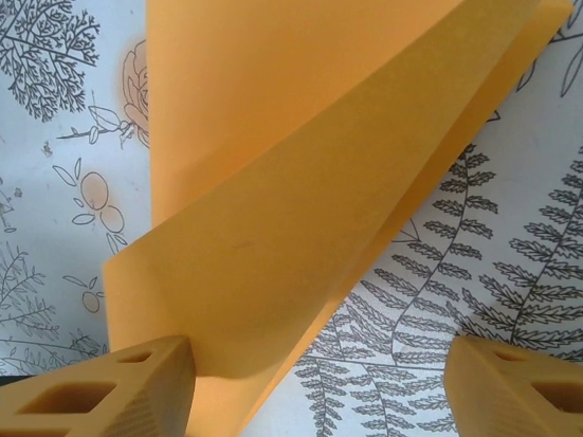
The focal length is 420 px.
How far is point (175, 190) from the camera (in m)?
0.10
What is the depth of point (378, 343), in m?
0.10
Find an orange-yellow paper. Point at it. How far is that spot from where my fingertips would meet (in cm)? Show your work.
Where the fingertips would meet: at (323, 356), depth ~ 9.4 cm
Orange-yellow paper: at (344, 133), depth ~ 6.7 cm
Forward = object depth - fingertip depth = 6.7 - 9.4 = -2.7 cm
Right of the fingertips ~ 0.3 cm
Down from the fingertips ~ -4.6 cm
Total distance = sqrt(forward**2 + right**2 + down**2) = sqrt((-2.7)**2 + 0.3**2 + (-4.6)**2) = 5.3 cm
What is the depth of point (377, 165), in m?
0.07
